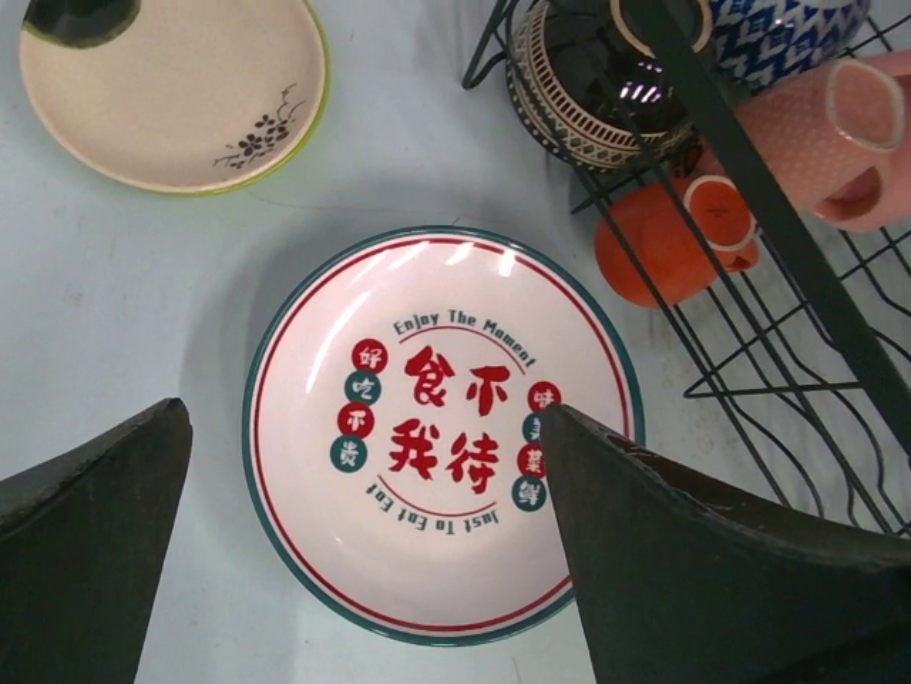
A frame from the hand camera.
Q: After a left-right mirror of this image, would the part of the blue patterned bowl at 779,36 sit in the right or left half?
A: Left.
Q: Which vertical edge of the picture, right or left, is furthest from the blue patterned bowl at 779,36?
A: Left.
